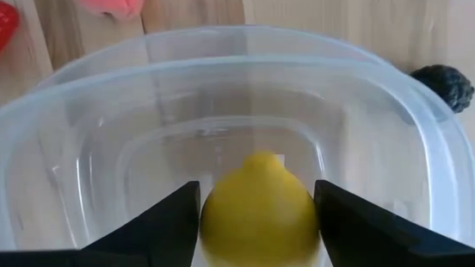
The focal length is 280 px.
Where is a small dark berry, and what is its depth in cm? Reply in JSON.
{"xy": [444, 86], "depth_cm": 11.4}
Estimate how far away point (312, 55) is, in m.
0.121
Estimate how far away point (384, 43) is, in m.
0.121
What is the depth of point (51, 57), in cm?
12.2
